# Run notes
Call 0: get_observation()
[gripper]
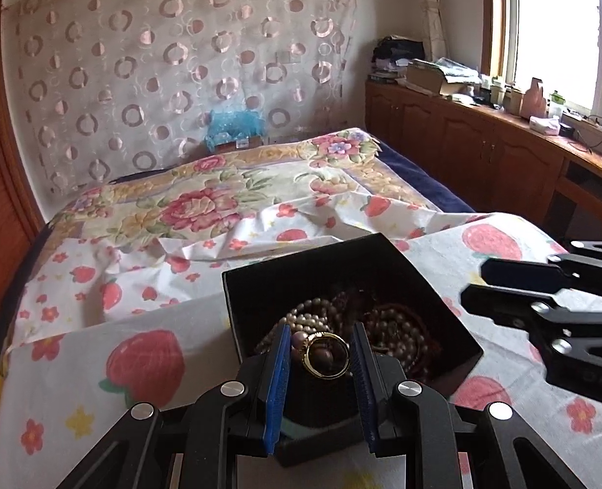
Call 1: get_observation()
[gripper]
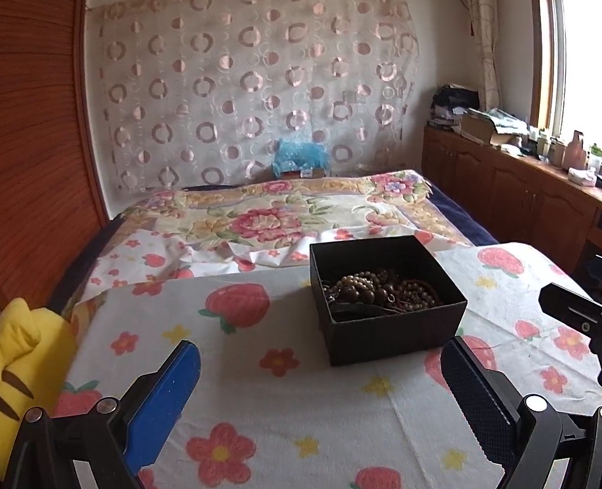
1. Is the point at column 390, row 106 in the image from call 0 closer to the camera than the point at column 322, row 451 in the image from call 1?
No
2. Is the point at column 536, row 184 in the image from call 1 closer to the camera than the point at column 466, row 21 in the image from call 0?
Yes
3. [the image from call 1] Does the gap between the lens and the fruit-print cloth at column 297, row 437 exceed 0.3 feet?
Yes
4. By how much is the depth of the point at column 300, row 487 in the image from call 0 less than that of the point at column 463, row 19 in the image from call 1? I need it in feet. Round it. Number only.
5
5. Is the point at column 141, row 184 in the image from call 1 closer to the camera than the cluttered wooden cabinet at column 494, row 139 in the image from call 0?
No
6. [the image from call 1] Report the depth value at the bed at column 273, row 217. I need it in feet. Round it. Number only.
4
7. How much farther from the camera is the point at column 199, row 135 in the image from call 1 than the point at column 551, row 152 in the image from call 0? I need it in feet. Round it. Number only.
3
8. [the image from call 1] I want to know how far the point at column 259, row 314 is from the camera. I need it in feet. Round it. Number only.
1
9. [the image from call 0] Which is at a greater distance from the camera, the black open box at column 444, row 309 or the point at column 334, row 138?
point at column 334, row 138
